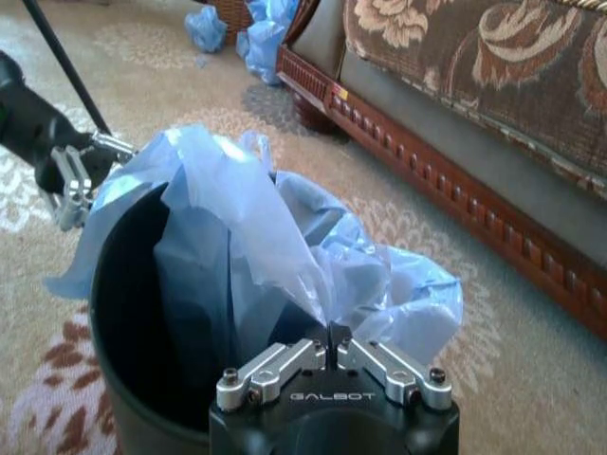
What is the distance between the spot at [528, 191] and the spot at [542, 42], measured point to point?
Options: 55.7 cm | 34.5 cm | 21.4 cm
21.4 cm

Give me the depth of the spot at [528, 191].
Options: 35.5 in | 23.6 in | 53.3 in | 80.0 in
23.6 in

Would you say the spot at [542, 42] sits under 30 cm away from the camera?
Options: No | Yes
No

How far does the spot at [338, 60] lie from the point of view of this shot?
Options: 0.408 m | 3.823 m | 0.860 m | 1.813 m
0.860 m

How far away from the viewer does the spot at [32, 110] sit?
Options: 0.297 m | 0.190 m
0.297 m

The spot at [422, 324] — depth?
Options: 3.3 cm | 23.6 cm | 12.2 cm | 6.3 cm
23.6 cm

